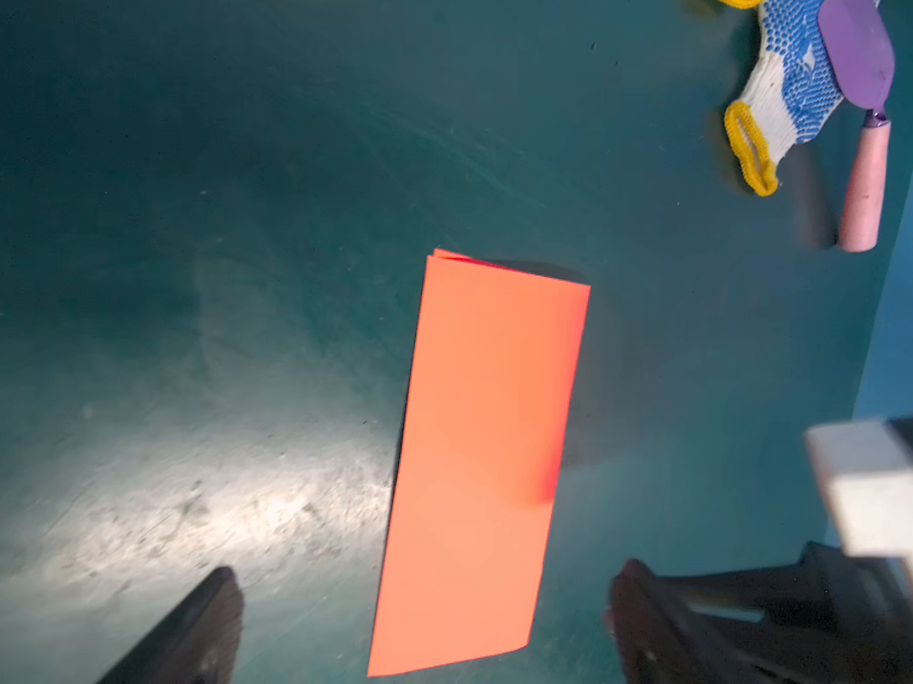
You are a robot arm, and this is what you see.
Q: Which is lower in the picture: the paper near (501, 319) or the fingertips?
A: the fingertips
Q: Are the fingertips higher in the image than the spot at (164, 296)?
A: no
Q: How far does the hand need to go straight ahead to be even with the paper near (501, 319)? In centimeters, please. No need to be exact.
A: 14
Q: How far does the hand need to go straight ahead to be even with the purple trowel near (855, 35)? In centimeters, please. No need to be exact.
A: 29
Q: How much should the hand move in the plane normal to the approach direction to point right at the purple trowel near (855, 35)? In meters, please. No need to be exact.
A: right by 0.30 / up by 0.11
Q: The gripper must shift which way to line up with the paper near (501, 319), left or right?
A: right
